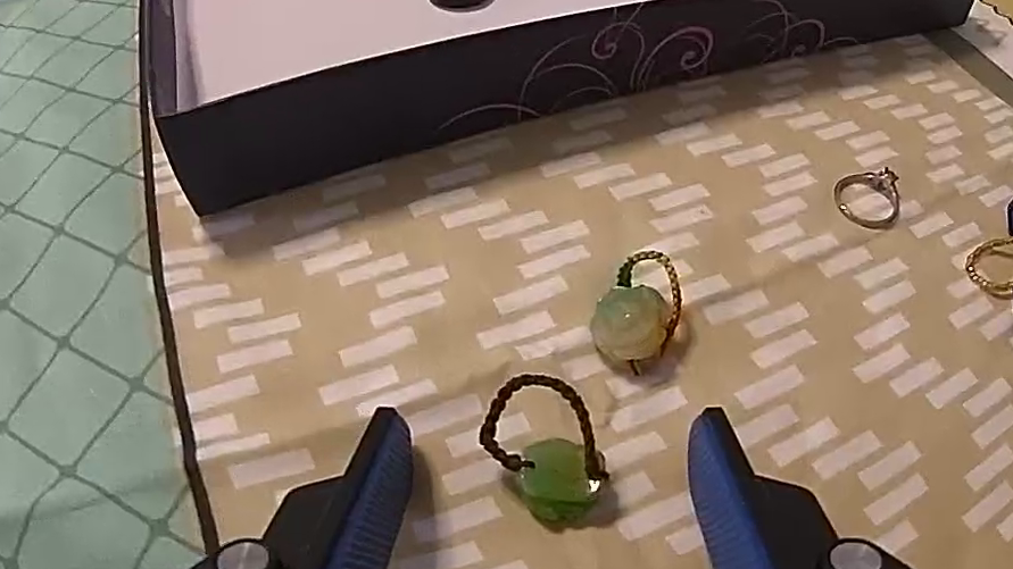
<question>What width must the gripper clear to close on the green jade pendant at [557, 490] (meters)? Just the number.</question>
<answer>0.012</answer>
